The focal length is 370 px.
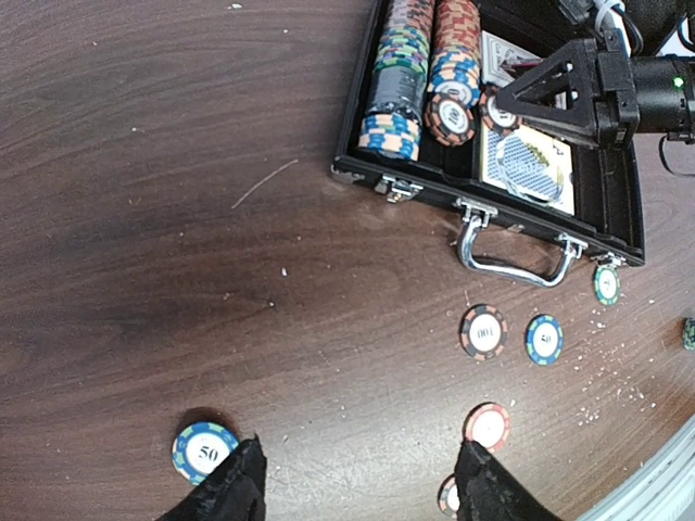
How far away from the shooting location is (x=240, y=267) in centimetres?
22.1

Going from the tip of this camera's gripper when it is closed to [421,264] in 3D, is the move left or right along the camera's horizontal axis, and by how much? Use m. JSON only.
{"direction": "right", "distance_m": 0.044}

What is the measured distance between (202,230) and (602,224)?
32.4 cm

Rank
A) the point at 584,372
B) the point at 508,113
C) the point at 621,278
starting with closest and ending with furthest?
1. the point at 508,113
2. the point at 584,372
3. the point at 621,278

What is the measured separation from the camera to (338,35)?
26.4 cm

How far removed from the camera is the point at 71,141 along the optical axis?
7.92 inches

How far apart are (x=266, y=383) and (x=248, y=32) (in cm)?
26.9

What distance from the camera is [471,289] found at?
0.257 metres

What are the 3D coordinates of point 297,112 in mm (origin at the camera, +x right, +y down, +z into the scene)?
(-43, -115, 245)

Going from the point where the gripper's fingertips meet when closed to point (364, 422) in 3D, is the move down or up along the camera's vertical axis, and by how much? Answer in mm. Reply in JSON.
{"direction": "down", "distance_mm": 46}

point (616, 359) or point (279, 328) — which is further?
point (616, 359)

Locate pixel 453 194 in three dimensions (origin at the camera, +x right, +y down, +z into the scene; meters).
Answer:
(0.063, -0.049, 0.228)

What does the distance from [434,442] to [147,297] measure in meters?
0.215

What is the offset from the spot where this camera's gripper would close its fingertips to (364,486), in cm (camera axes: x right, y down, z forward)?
(0.4, 9.3, 12.5)

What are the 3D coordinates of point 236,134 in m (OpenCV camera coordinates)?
(-0.084, -0.095, 0.232)

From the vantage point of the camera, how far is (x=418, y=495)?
0.738 feet

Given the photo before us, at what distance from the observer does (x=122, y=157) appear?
8.28 inches

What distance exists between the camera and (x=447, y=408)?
0.785ft

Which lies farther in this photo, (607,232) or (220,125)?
(607,232)

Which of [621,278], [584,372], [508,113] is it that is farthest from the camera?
[621,278]

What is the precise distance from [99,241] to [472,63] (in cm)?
29.4

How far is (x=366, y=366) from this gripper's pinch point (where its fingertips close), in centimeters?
13.8

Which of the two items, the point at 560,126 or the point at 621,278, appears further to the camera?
the point at 621,278

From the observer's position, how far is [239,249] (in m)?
0.222

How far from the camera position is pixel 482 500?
0.070 m

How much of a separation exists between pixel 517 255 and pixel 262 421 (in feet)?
0.732

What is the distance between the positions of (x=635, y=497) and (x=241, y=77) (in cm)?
57.1
